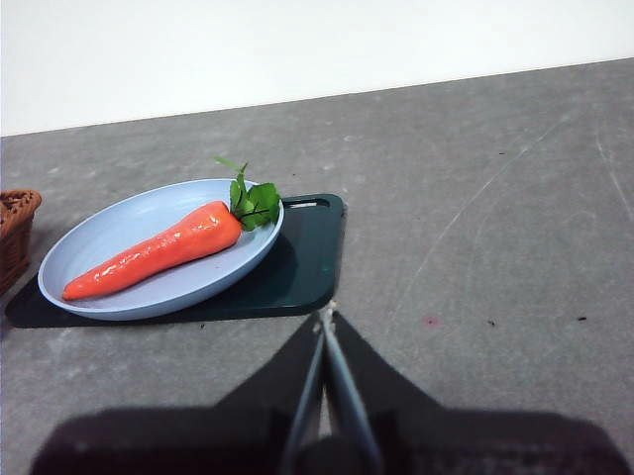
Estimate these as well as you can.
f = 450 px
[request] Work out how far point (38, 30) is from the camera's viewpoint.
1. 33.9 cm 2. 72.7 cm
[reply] 2
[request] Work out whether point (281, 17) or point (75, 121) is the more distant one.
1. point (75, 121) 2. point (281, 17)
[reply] 1
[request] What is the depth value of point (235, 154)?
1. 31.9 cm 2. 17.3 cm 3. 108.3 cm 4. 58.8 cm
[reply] 4
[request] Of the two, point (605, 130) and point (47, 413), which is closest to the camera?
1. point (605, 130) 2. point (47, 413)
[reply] 2
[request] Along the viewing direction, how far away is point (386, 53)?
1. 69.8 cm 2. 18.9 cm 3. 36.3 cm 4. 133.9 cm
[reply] 1
